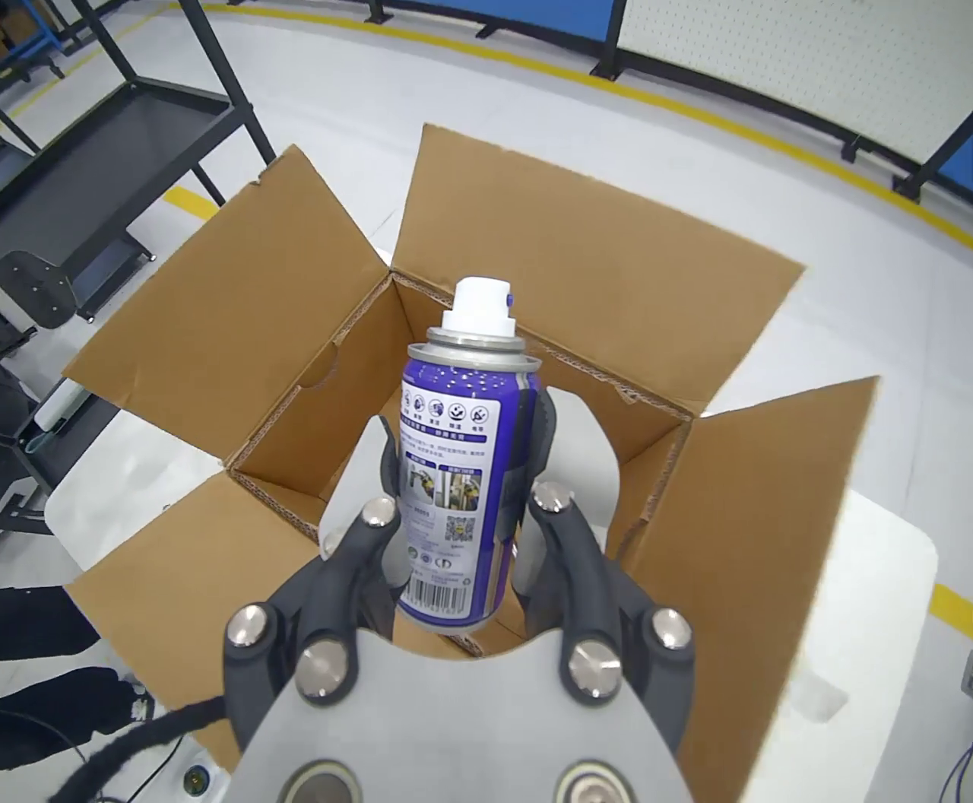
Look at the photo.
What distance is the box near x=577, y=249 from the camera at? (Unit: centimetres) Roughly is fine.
28
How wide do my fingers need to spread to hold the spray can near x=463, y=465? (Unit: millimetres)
36
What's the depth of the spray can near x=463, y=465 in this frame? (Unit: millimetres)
99
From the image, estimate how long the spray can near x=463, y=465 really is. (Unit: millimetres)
110
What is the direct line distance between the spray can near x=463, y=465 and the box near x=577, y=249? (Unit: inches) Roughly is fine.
9
